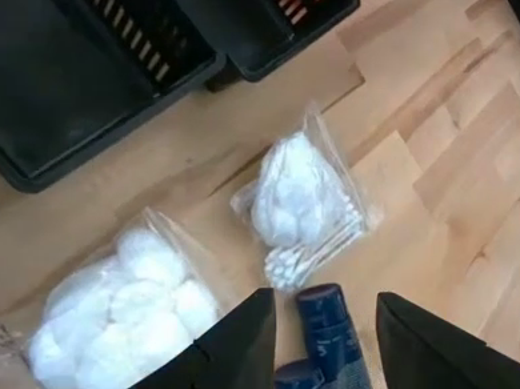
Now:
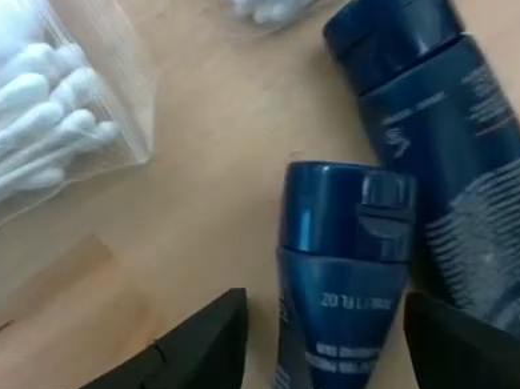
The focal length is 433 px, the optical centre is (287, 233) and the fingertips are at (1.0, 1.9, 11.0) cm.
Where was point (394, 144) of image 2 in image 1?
[320, 351]
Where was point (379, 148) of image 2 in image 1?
[311, 349]
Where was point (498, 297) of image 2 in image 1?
out of view
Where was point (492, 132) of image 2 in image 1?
[352, 350]
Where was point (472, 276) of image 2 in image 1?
out of view
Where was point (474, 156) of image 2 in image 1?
[345, 359]
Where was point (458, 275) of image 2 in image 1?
out of view
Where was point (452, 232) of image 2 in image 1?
[336, 387]
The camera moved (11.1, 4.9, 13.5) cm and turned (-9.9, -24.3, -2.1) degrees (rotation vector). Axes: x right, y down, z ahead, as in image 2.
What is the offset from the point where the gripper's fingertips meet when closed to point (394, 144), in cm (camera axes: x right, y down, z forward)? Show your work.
In image 1: (320, 351)
Lens distortion: small
Corrected for the turn = (320, 351) rotated by (9.9, 24.3, 2.1) degrees = (515, 287)
Parallax in y = 287 − 144 = 143 px
Pixels from centre = 287 − 233 = 54 px
Depth = (focal length × move down − pixels from centre × move ahead) ÷ parallax = (433 × 4.9 − 54 × 13.5) ÷ 143 = (2121.7 − 729) ÷ 143 = 1392.7 ÷ 143 = 9.7 cm
Right of the camera = (x − centre x) × depth ÷ focal length = (394 − 287) × 9.7 ÷ 433 = 2.4 cm
Down from the camera = (y − centre y) × depth ÷ focal length = (144 − 233) × 9.7 ÷ 433 = -2.0 cm
From the fingertips = (right, down, depth) − fingertips = (2.4, -2.0, 9.7) − (1.0, 1.9, 11.0) = (1.4, -3.9, -1.3) cm
Is that point where the fingertips would close? no
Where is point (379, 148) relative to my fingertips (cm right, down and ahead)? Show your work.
In image 1: (311, 349)
Lens distortion: small
Corrected for the turn = (311, 349) rotated by (9.9, 24.3, 2.1) degrees = (505, 284)
Parallax in y = 284 − 148 = 136 px
Pixels from centre = 284 − 233 = 51 px
Depth = (focal length × move down − pixels from centre × move ahead) ÷ parallax = (433 × 4.9 − 51 × 13.5) ÷ 136 = (2121.7 − 688.5) ÷ 136 = 1433.2 ÷ 136 = 10.5 cm
Right of the camera = (x − centre x) × depth ÷ focal length = (379 − 287) × 10.5 ÷ 433 = 2.2 cm
Down from the camera = (y − centre y) × depth ÷ focal length = (148 − 233) × 10.5 ÷ 433 = -2.1 cm
From the fingertips = (right, down, depth) − fingertips = (2.2, -2.1, 10.5) − (1.0, 1.9, 11.0) = (1.2, -4.0, -0.5) cm
Is that point where the fingertips would close? no
